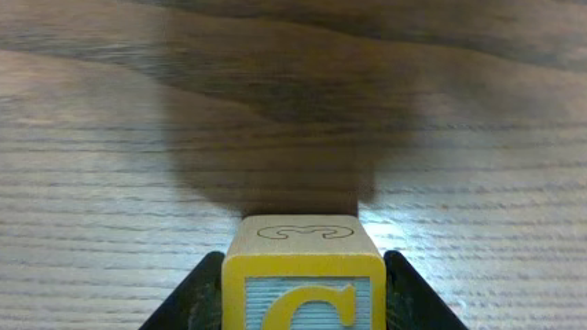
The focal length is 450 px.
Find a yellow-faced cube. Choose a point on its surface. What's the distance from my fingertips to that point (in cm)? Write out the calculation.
Where the fingertips would meet: at (290, 280), depth ≈ 9.5 cm
Yellow-faced cube: at (303, 267), depth ≈ 7.9 cm
Forward = object depth - fingertip depth = 7.9 - 9.5 = -1.6 cm
Right of the fingertips ≈ 0.2 cm
Down from the fingertips ≈ -0.8 cm
Distance = √(forward² + right² + down²) = √((-1.6)² + 0.2² + (-0.8)²) = 1.8 cm
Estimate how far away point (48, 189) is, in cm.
11.1
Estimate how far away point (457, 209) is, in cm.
11.1
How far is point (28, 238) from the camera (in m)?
0.114
